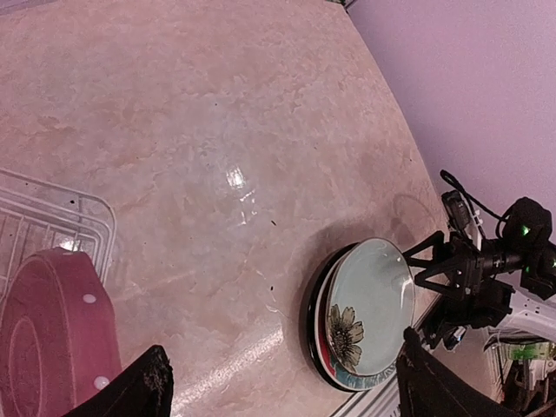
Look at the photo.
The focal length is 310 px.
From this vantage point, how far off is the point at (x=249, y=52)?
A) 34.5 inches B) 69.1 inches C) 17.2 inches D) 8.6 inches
C) 17.2 inches

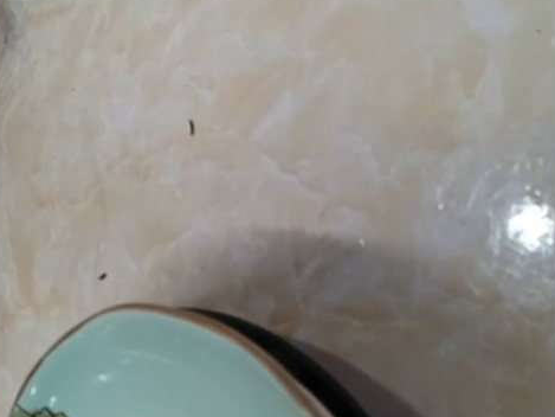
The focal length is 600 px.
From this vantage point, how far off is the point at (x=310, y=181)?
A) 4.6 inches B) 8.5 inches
B) 8.5 inches

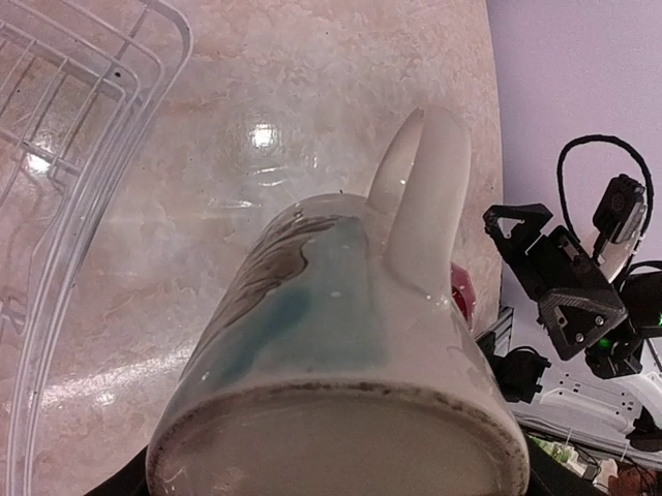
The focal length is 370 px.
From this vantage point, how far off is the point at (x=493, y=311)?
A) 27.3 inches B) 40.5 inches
A) 27.3 inches

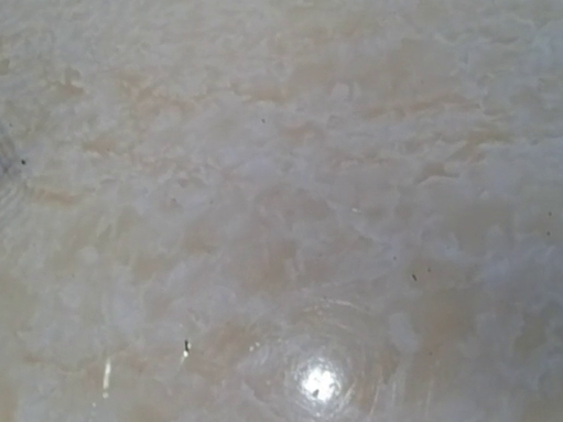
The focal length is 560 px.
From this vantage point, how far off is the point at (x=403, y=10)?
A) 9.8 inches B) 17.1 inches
B) 17.1 inches

